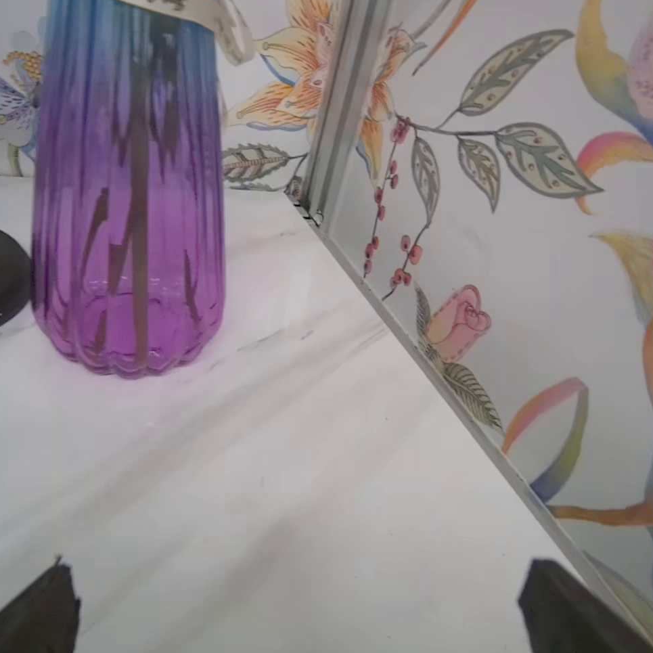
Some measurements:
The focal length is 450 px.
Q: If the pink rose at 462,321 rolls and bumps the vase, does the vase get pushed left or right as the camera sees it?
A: left
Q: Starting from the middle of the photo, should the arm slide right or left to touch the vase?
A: left
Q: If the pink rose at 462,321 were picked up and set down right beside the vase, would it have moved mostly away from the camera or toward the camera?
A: toward the camera
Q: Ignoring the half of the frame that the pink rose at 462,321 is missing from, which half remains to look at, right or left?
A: right
